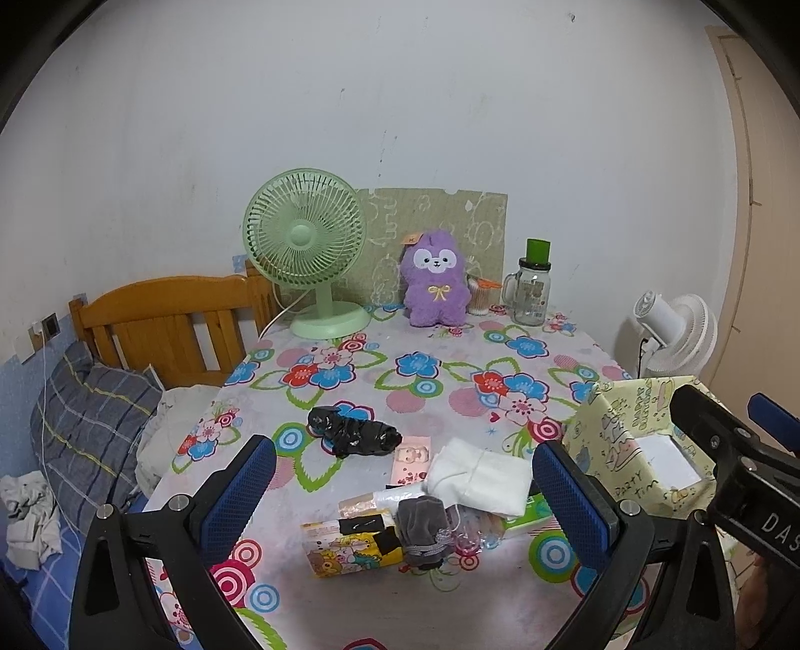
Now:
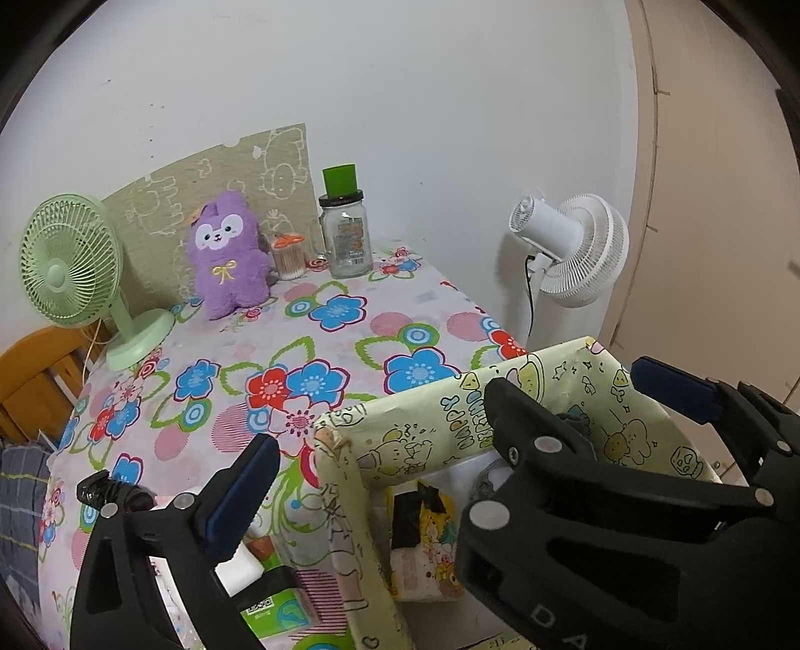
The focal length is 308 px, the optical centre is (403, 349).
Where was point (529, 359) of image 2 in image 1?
[671, 379]
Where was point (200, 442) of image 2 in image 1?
[439, 406]
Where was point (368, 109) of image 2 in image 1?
[552, 197]
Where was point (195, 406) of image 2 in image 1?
[425, 382]
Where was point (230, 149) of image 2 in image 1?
[448, 195]
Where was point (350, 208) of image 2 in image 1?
[540, 274]
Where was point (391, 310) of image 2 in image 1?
[565, 354]
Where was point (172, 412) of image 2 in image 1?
[399, 382]
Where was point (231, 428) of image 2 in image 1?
[467, 401]
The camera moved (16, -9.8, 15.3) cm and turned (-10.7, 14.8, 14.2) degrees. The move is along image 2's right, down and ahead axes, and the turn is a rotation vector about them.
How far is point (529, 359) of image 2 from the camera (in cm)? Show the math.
Match in image 1: (671, 379)
Lens distortion: too large to triangulate
Estimated depth ≈ 18.1 cm
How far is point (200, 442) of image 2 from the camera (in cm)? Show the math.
Match in image 1: (439, 406)
Lens distortion: too large to triangulate
Estimated depth ≈ 25.8 cm
